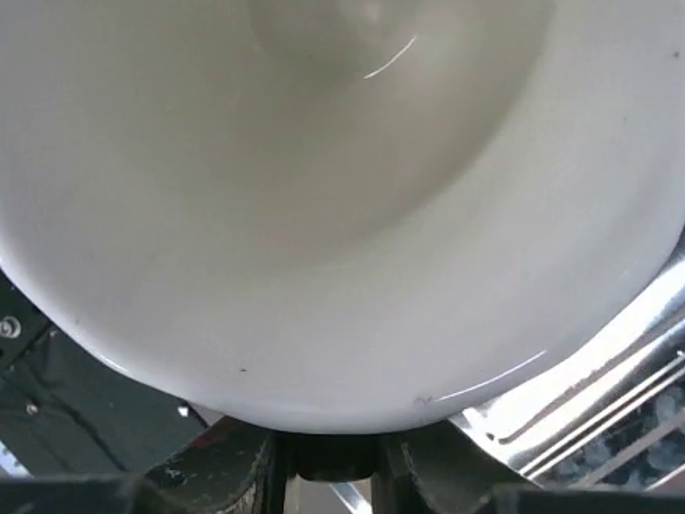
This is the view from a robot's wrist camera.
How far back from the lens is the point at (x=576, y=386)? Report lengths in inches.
12.6

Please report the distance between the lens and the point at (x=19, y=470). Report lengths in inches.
15.5

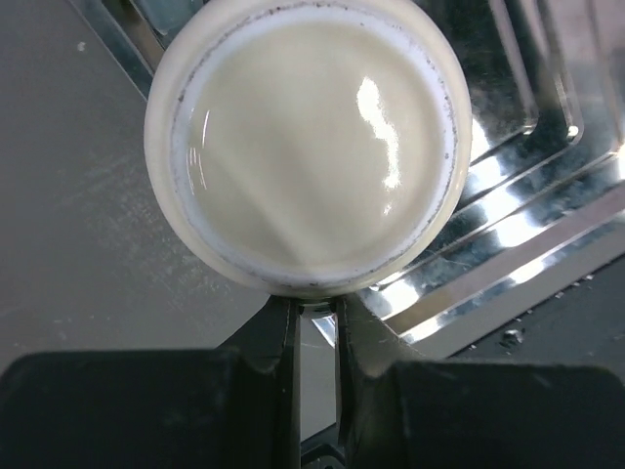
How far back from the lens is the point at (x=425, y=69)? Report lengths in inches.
3.5

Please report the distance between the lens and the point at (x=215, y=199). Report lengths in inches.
3.9

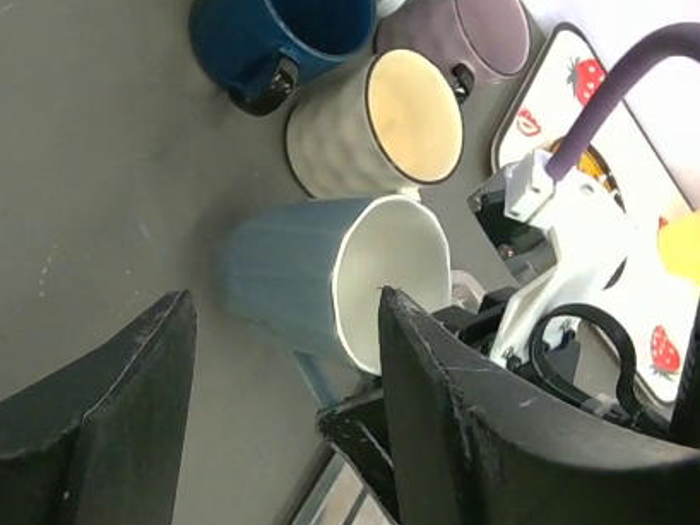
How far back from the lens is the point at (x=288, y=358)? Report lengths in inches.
16.8

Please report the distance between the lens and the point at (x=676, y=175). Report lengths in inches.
32.4

